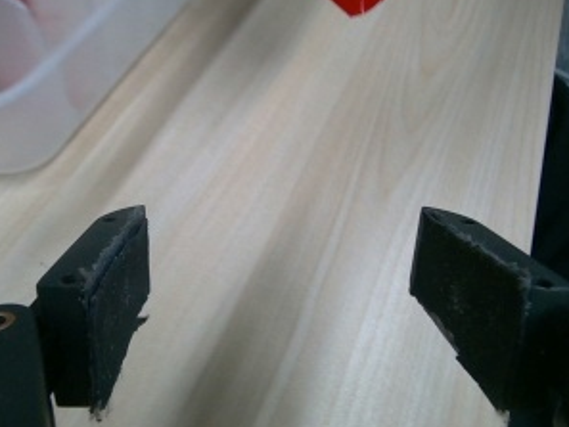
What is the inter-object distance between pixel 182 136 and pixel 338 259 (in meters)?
0.085

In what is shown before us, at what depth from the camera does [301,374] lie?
0.149m

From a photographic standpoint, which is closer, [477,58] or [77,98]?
[77,98]

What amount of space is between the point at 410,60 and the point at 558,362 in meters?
0.195

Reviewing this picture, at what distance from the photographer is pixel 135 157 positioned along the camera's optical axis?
170mm

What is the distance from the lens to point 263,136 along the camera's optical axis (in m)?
0.189

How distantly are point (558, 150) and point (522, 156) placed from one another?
125 millimetres

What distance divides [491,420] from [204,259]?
119mm

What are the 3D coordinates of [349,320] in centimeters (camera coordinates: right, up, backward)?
(2.4, -4.1, -16.1)

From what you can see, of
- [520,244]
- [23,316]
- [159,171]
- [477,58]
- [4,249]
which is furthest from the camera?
[477,58]

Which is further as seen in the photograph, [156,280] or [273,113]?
[273,113]

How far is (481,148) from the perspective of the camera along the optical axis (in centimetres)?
21.5

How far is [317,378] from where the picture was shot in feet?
0.490

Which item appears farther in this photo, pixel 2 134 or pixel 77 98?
pixel 77 98

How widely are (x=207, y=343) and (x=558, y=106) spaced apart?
324mm

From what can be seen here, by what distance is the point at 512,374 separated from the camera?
2.79 inches

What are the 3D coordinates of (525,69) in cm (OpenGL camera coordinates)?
(13.7, 8.2, -25.0)

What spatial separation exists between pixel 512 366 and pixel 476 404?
0.339 feet

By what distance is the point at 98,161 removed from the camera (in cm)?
16.5

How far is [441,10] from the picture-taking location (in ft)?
0.848

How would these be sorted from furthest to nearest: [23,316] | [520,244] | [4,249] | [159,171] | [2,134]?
[520,244]
[159,171]
[4,249]
[2,134]
[23,316]

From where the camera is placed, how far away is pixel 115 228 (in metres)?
0.079

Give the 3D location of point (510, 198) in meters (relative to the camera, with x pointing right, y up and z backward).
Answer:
(0.105, 0.007, -0.205)
